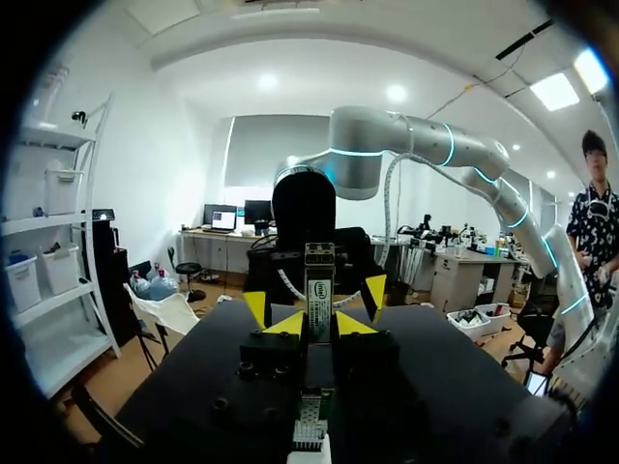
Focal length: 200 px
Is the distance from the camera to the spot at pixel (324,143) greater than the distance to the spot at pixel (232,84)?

Yes

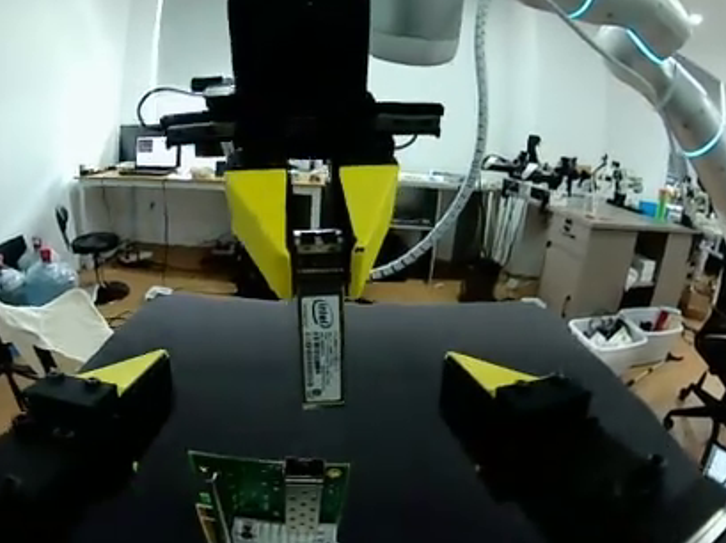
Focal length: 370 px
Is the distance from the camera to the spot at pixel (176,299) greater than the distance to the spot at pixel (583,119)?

No

